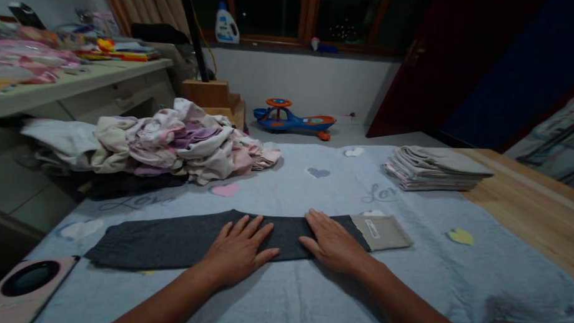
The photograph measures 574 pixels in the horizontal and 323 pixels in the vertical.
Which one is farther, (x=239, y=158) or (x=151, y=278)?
(x=239, y=158)

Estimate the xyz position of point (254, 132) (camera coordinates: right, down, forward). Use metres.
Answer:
(-0.362, -0.422, 2.249)

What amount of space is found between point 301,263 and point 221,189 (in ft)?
1.002

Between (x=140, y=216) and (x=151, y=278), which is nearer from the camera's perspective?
(x=151, y=278)

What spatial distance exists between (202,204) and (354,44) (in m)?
2.474

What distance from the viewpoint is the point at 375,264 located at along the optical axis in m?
0.273

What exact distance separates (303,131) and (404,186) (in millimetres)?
1573

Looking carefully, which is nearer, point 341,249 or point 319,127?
point 341,249

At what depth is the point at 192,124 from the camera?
590mm

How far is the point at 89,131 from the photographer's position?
41.3cm

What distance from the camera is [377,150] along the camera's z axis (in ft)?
2.410

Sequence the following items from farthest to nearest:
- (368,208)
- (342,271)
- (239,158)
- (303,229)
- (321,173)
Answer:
(321,173)
(239,158)
(368,208)
(303,229)
(342,271)

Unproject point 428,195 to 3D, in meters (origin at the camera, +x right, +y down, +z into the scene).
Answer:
(0.370, 0.118, 0.492)

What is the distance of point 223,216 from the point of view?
411 millimetres

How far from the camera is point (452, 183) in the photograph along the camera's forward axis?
49.6 centimetres

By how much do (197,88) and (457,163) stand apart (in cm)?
103.0

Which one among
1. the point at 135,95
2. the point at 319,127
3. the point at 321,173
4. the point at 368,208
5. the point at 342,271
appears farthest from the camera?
the point at 319,127

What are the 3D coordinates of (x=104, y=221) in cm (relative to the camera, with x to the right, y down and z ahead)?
(-37.3, 16.4, 38.9)

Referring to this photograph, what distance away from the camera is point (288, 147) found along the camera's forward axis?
0.748 meters

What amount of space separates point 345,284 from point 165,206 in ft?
1.369

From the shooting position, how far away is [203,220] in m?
0.398

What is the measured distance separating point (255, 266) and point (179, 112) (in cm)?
47.1

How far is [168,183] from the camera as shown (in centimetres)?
49.0
